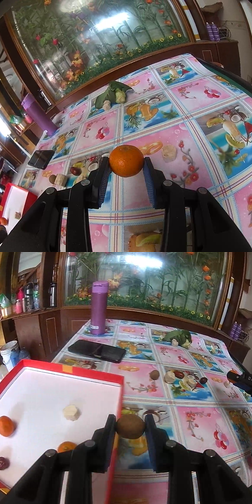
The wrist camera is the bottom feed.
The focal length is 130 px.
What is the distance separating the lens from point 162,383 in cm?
31.8

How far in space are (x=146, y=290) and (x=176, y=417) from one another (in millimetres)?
1372

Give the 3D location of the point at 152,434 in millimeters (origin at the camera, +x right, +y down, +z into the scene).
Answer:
(18, 39, 86)

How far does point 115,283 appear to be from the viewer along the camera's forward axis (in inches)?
43.50

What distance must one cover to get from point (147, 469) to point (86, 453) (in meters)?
0.138

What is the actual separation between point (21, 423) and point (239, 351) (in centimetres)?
197.7

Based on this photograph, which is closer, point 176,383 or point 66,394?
point 66,394

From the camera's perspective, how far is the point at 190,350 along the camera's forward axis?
52.5cm

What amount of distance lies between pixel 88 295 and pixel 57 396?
52.43 inches

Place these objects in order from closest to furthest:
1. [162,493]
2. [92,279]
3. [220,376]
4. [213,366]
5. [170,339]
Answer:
[162,493] → [220,376] → [213,366] → [170,339] → [92,279]

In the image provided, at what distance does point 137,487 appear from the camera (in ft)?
0.439

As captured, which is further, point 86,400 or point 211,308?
point 211,308

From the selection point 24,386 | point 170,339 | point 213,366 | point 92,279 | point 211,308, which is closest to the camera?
point 24,386

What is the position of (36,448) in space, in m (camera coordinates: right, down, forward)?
(-0.135, 0.102, 0.146)

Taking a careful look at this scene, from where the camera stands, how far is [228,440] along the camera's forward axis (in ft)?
0.634

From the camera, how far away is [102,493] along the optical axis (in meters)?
0.120

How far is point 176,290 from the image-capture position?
114.7 centimetres

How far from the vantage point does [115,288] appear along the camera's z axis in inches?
44.88

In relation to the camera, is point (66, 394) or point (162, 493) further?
point (66, 394)

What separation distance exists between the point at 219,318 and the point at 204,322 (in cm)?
21.7

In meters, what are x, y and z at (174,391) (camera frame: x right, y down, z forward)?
(0.114, 0.032, 0.299)

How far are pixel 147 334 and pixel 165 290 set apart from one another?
3.245 ft

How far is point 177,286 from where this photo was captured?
1116 mm
